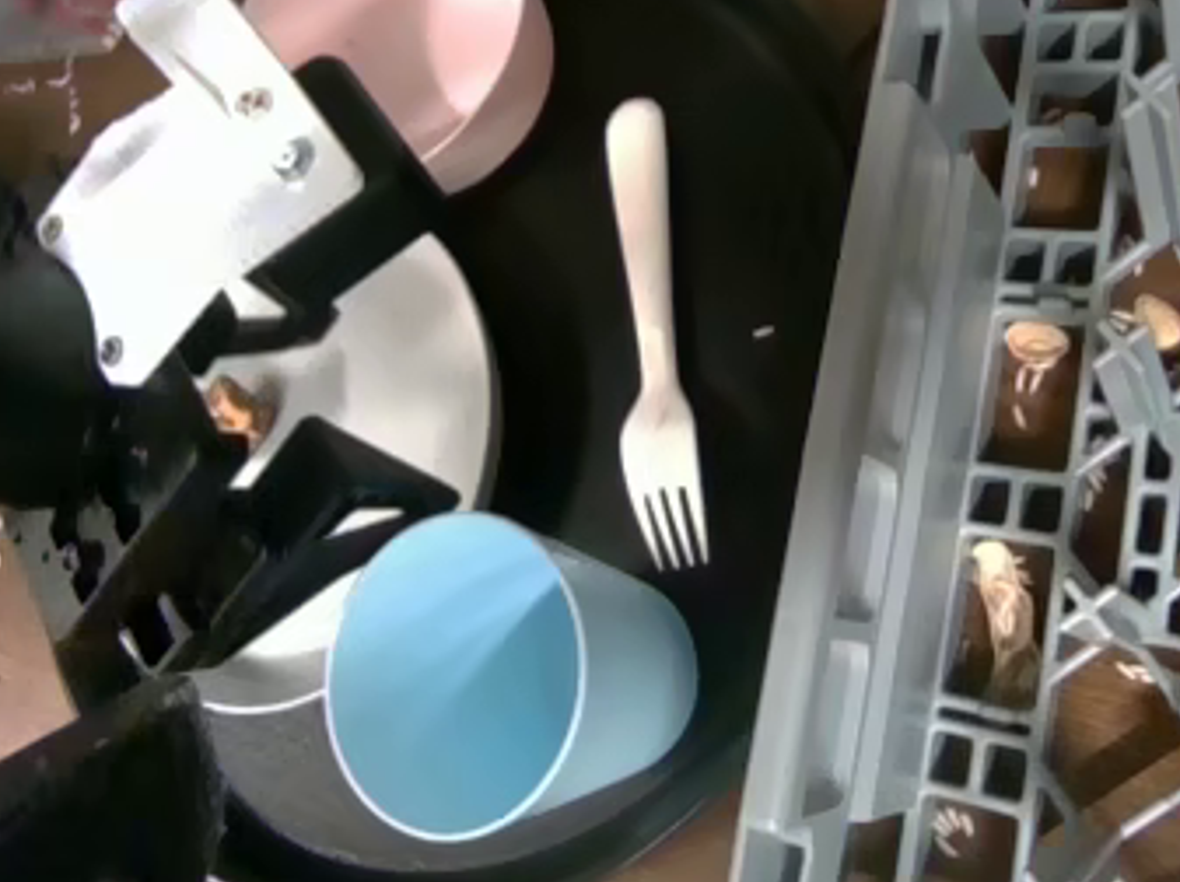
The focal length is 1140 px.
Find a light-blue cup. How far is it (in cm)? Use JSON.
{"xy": [512, 659], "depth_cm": 34.1}
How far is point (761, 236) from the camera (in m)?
0.37
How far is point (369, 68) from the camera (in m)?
0.43
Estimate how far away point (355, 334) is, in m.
0.41
